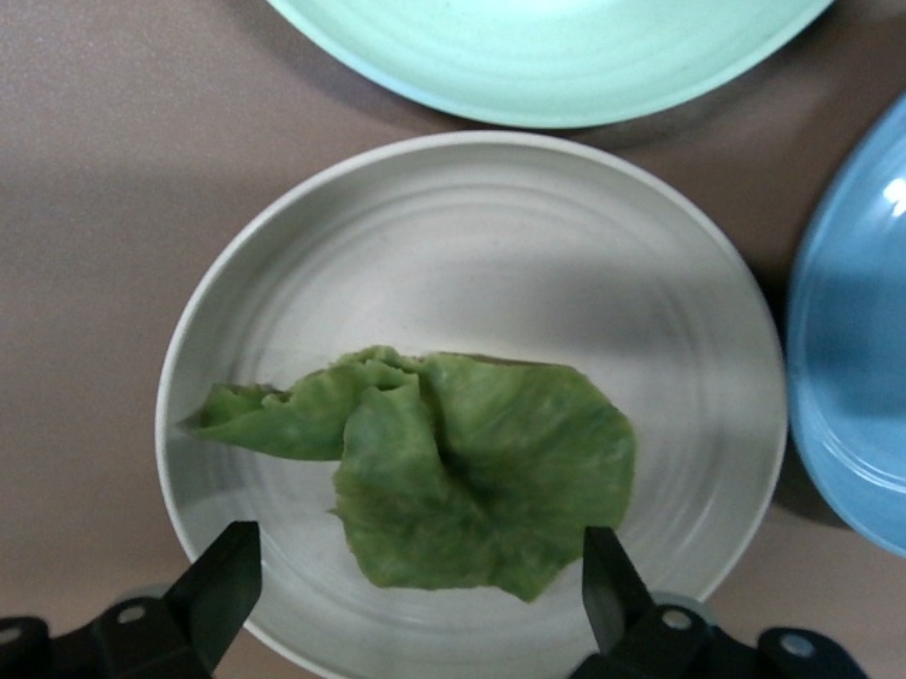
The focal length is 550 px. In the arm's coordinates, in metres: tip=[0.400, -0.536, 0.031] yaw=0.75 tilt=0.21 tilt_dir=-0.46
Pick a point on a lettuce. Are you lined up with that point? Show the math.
Lettuce: at (467, 476)
Where the gripper would land: (421, 514)
Offset right in the picture ≈ 0.016 m
Offset up in the picture ≈ 0.013 m
Picture right, in the arm's axes = (cos(yaw), sin(yaw)) = (cos(0.75), sin(0.75)) = (0.732, 0.682)
Picture up, in the arm's axes = (-sin(yaw), cos(yaw)) = (-0.682, 0.732)
Move = offset right × picture right + offset up × picture up = 0.016 × (0.732, 0.682) + 0.013 × (-0.682, 0.732) = (0.003, 0.020) m
New position = tip + move = (0.400, -0.536) + (0.003, 0.020) = (0.403, -0.516) m
Length of the move = √(0.003² + 0.020²) = 0.02022 m
Lined up (within 0.02 m)? 0.02022 ≥ 0.02, so no
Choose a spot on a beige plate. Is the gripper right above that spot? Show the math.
Beige plate: at (467, 212)
Where the gripper would land: (421, 514)
Offset right in the picture ≈ 0.018 m
Offset up in the picture ≈ 0.098 m
Picture right, in the arm's axes = (cos(yaw), sin(yaw)) = (cos(0.75), sin(0.75)) = (0.732, 0.682)
Picture up, in the arm's axes = (-sin(yaw), cos(yaw)) = (-0.682, 0.732)
Move = offset right × picture right + offset up × picture up = 0.018 × (0.732, 0.682) + 0.098 × (-0.682, 0.732) = (-0.054, 0.084) m
New position = tip + move = (0.400, -0.536) + (-0.054, 0.084) = (0.346, -0.452) m
Length of the move = √((-0.054)² + 0.084²) = 0.100 m
Lined up (within 0.02 m)? 0.100 ≥ 0.02, so no
